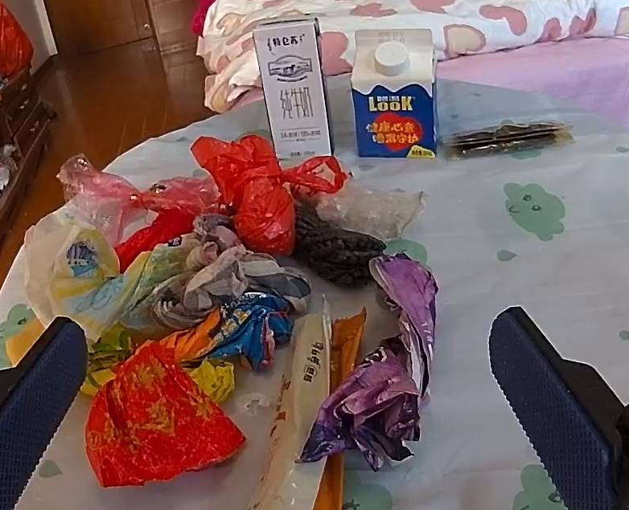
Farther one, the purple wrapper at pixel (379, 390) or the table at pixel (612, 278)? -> table
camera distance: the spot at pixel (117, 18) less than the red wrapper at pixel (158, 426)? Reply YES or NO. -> NO
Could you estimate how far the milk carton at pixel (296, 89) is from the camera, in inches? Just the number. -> 16.6
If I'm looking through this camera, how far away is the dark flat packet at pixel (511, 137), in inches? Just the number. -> 16.3
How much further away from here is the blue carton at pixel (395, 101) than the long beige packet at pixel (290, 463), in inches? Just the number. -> 8.2
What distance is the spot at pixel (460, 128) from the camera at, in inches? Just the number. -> 18.2
